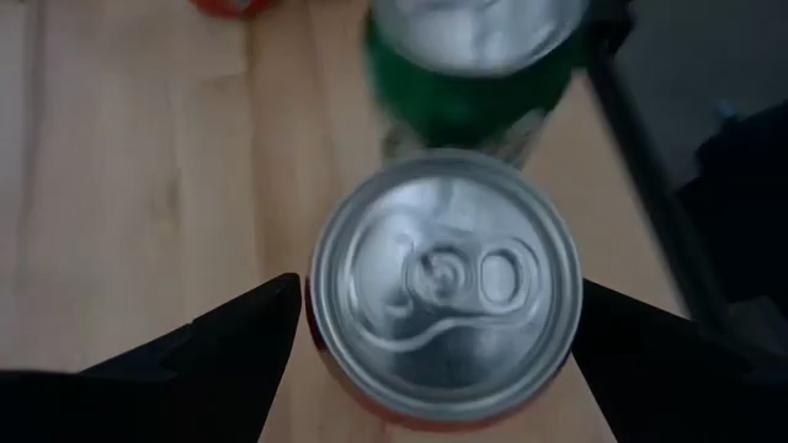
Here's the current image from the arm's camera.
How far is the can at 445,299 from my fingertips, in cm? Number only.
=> 2.9
